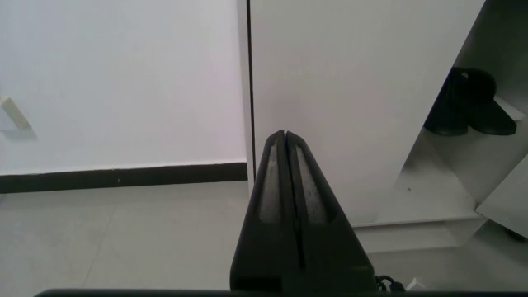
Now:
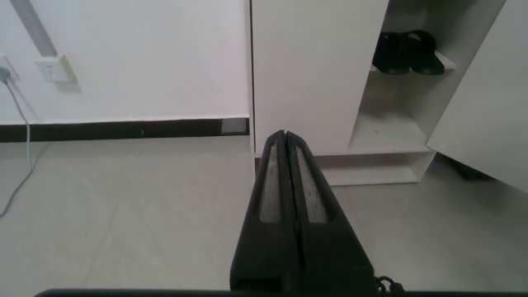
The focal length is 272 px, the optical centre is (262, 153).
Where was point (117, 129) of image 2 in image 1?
[87, 179]
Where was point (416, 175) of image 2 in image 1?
[457, 240]
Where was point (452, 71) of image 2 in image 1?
[518, 123]
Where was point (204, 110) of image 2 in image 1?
[192, 155]
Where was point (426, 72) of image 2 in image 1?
[490, 131]
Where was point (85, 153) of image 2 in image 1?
[47, 209]
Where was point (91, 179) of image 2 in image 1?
[51, 249]
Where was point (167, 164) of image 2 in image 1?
[147, 225]
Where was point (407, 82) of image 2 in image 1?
hidden
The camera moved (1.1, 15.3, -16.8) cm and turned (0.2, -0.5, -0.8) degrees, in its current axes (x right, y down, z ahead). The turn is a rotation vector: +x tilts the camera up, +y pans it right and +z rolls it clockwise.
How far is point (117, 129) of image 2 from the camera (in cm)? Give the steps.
In image 1: (87, 179)
Lens distortion: small
Without the rotation = (87, 179) rotated by (-0.2, 0.5, 0.8) degrees = (90, 177)
Disparity in y = 177 - 129 = 48 px
Pixels from centre = 177 - 153 = 24 px
Depth = (focal length · move down - pixels from centre · move ahead) / disparity = (272 · 15.3 - 24 · (-16.8)) / 48 = (4161.6 - (-403.2)) / 48 = 4564.8 / 48 = 95.1 cm
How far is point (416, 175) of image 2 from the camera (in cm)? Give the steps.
In image 1: (457, 240)
Lens distortion: small
Without the rotation = (457, 240) rotated by (-0.2, 0.5, 0.8) degrees = (460, 244)
Disparity in y = 244 - 175 = 69 px
Pixels from centre = 244 - 153 = 91 px
Depth = (focal length · move down - pixels from centre · move ahead) / disparity = (272 · 15.3 - 91 · (-16.8)) / 69 = (4161.6 - (-1528.8)) / 69 = 5690.4 / 69 = 82.5 cm
